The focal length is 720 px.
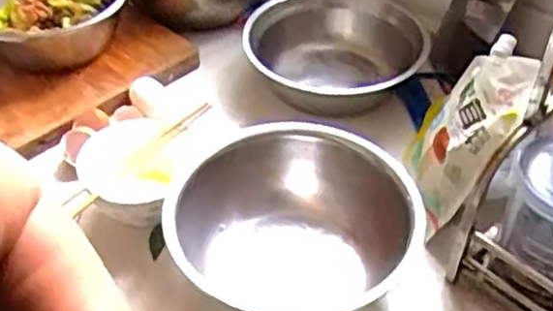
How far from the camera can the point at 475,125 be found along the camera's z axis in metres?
0.700

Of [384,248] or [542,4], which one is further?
[542,4]

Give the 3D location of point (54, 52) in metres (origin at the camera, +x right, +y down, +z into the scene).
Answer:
(-0.277, -0.128, 0.879)

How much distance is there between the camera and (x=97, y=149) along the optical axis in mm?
798

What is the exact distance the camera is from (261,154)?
734 mm

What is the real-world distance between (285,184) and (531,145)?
0.237 meters

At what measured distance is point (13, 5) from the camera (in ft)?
2.946

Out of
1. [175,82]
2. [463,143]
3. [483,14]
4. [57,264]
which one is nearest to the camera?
[57,264]

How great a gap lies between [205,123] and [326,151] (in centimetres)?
13.6

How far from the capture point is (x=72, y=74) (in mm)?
880

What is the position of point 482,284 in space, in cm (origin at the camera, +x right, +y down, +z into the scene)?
(19.1, 12.0, 67.7)

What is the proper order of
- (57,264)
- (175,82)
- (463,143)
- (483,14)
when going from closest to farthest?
1. (57,264)
2. (463,143)
3. (175,82)
4. (483,14)

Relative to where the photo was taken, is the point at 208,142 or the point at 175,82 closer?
the point at 208,142

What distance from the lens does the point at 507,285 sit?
654mm

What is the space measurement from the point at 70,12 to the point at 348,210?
1.440 ft

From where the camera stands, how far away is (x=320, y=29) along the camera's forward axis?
0.943m

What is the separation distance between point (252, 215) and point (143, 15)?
1.209 feet

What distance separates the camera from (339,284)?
0.716 metres

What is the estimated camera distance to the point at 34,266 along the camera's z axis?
38.0 centimetres

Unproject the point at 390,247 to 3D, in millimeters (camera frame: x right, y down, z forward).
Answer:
(111, 89, 705)

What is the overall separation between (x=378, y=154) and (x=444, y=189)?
75 millimetres

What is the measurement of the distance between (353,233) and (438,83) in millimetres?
275

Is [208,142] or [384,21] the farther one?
[384,21]
